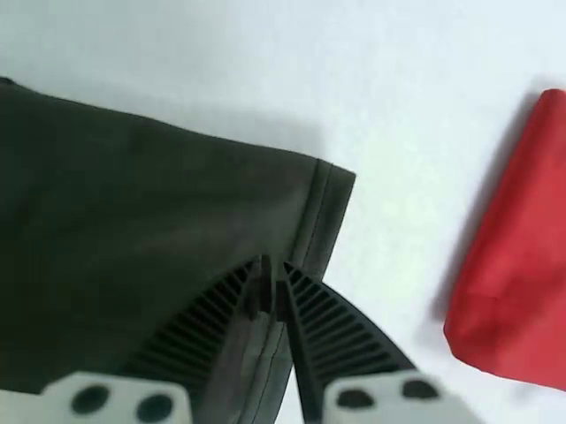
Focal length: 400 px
Q1. What's the camera depth reading for the red shirt at (517, 266)?
A1. Approx. 0.197 m

Q2. Which is nearer to us in this shot, pixel (356, 356) or pixel (181, 181)?
A2. Pixel (356, 356)

Q3. What is the Euclidean distance between the red shirt at (517, 266) and pixel (207, 225)?
A3. Approx. 0.153 m

Q4. Quick one: depth of pixel (334, 127)?
A4. Approx. 0.198 m

